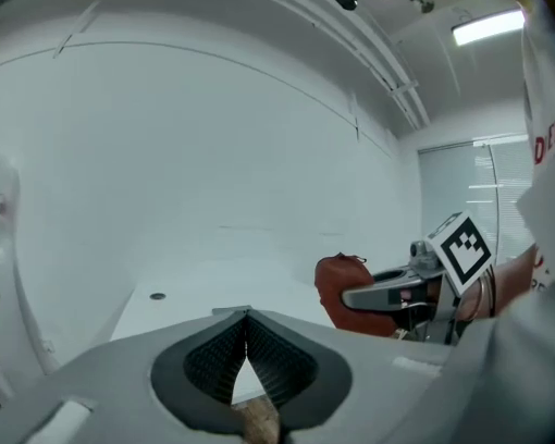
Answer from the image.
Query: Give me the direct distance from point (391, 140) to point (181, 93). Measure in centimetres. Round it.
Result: Straight line: 279 cm.
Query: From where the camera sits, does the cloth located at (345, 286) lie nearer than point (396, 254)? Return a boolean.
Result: true
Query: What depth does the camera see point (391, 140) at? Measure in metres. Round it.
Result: That's 2.22 m.
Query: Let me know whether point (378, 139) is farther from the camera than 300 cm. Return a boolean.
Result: false
